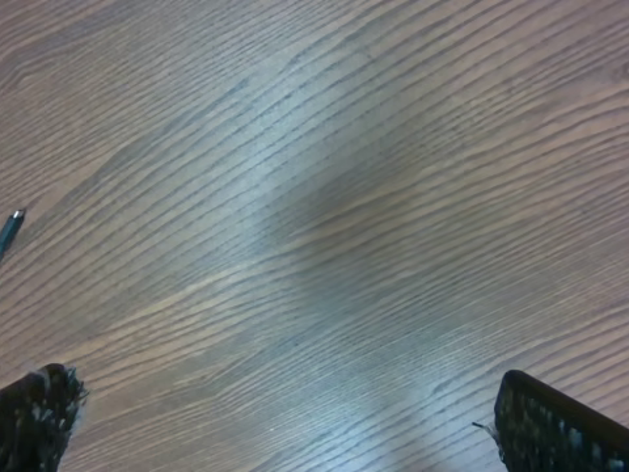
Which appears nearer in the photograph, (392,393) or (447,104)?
(447,104)

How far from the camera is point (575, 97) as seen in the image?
0.313 m

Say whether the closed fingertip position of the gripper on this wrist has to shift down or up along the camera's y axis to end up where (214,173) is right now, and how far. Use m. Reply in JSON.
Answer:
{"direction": "up", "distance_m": 0.082}

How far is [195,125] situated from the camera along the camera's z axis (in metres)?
0.316

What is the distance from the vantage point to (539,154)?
12.58 inches

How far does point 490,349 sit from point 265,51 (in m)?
0.288

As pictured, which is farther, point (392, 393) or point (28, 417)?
point (392, 393)

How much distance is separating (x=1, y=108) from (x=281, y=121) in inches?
8.59

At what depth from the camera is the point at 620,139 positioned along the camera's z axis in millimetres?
318

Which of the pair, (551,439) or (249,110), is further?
(249,110)

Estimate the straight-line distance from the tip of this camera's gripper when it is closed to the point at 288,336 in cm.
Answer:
25.5

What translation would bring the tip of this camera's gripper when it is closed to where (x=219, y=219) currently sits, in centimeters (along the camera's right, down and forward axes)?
(-6.9, -4.7, 23.4)

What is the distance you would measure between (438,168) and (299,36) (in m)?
0.140

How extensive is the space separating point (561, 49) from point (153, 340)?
38.0cm

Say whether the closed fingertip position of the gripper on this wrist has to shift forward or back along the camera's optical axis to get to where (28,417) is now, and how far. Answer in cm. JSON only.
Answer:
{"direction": "back", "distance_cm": 2.1}

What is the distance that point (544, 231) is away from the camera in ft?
1.081

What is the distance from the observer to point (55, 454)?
84 millimetres

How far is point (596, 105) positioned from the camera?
1.028 feet

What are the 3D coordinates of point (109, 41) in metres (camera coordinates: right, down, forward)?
(-0.153, -0.145, 0.306)

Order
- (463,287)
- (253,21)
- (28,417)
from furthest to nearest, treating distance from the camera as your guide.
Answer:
(463,287) → (253,21) → (28,417)

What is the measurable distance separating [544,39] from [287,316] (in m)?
0.277

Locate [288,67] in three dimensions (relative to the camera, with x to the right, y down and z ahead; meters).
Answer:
(-0.019, -0.123, 0.309)

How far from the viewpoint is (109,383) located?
1.158 feet

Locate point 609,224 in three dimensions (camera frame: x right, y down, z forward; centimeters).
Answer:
(22.1, -0.8, 32.8)

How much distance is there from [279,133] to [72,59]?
0.166 m

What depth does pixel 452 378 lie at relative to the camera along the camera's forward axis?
0.350 meters

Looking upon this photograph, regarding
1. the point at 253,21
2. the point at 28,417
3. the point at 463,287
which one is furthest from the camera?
the point at 463,287
